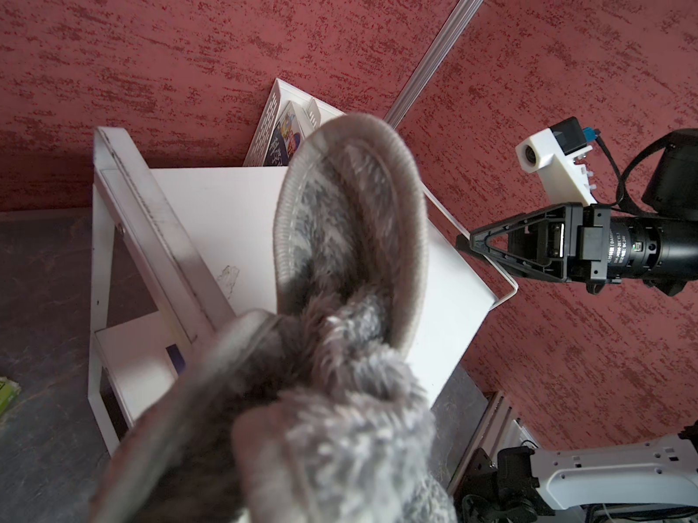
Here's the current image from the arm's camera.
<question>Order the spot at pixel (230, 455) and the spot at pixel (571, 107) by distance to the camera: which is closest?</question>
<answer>spot at pixel (230, 455)</answer>
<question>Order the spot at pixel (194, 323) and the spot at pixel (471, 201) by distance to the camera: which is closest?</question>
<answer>spot at pixel (194, 323)</answer>
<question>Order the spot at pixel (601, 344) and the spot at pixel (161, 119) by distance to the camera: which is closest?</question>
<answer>spot at pixel (161, 119)</answer>
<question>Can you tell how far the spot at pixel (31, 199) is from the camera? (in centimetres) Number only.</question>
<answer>43.4</answer>
